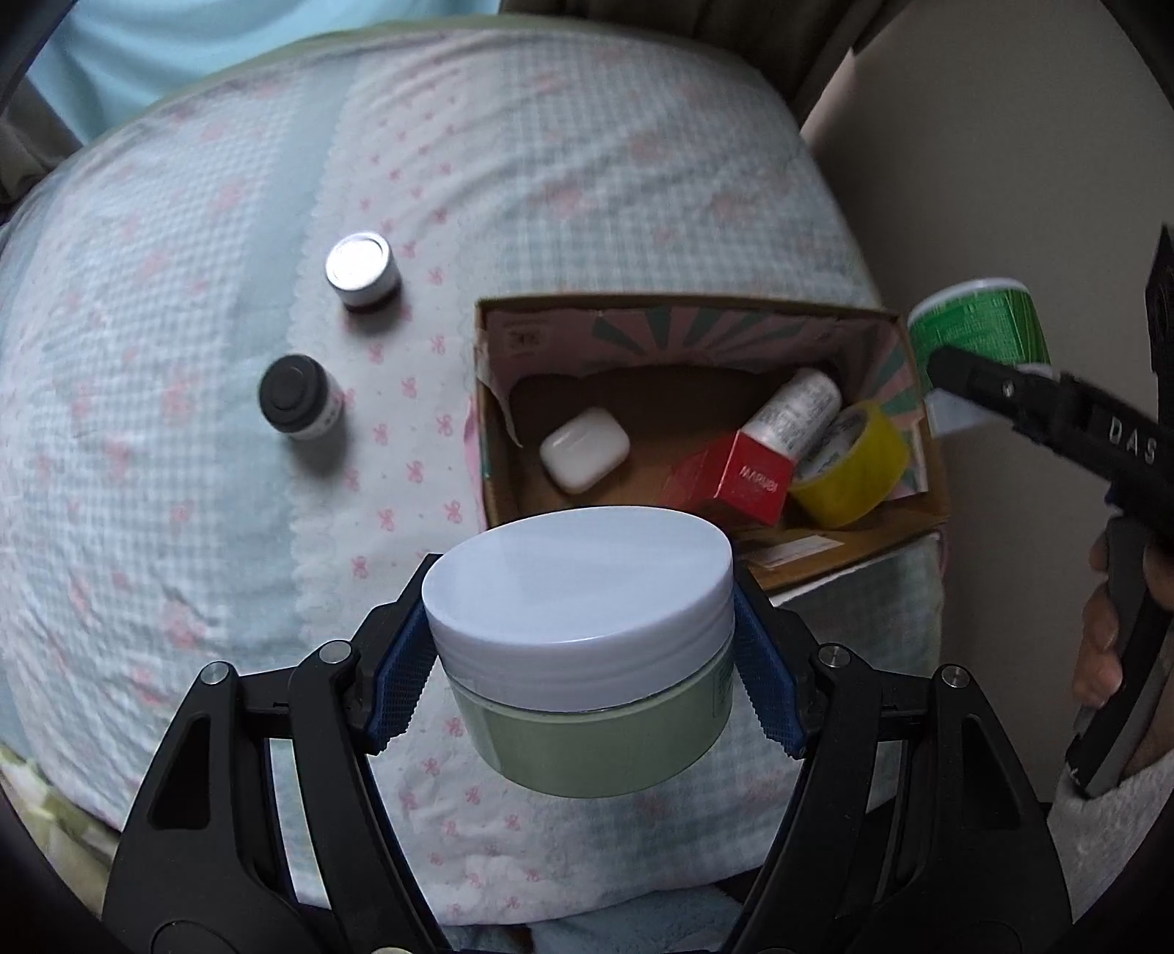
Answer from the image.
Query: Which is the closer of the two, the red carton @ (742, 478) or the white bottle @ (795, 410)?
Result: the red carton
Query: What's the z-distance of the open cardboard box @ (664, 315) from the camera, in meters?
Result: roughly 0.259 m
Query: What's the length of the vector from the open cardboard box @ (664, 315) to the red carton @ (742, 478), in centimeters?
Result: roughly 10.7 cm
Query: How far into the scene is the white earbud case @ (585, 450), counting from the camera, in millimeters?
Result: roughly 295 mm
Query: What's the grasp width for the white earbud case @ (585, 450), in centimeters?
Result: roughly 6.0 cm
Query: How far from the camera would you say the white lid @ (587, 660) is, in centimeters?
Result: roughly 6.3 cm
